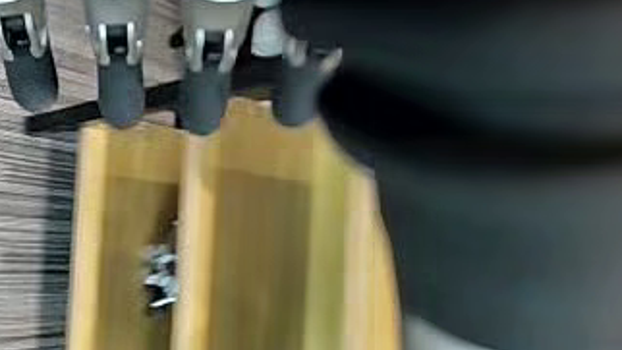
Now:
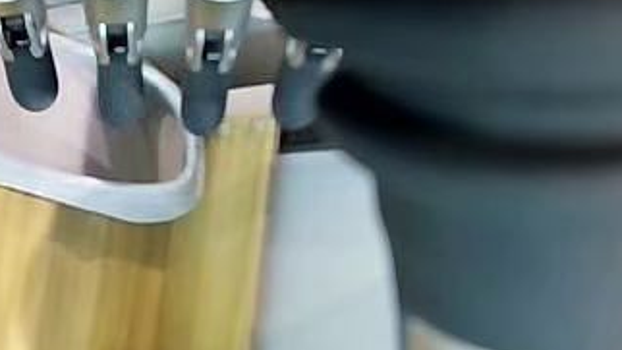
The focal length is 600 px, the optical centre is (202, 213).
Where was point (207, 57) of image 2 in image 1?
on the gripper
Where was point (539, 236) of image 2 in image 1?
on the gripper
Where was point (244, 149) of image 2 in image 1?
hidden
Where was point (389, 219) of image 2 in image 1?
on the gripper
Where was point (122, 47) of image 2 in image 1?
on the gripper
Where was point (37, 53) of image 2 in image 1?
on the gripper
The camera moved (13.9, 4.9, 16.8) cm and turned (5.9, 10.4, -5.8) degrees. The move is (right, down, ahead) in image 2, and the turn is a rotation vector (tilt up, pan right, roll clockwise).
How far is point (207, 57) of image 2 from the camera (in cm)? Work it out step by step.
Same point in image 1: it moves with the camera, so can't triangulate
Estimated depth ≈ 14.3 cm
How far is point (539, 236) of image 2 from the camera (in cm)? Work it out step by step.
Same point in image 1: it moves with the camera, so can't triangulate
Estimated depth ≈ 5.5 cm
